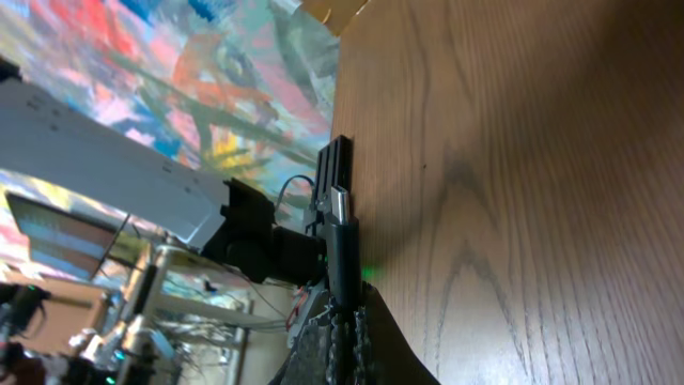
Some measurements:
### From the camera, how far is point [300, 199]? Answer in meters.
Around 1.450 m.

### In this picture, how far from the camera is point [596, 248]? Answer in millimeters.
Roughly 221 mm from the viewpoint.

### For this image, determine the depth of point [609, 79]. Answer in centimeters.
Point [609, 79] sits about 25.6 cm away.

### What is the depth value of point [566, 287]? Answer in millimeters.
It's roughly 227 mm from the lens.

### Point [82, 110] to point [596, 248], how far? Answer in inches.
Looks like 52.4 in.

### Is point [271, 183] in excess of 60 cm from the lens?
Yes.

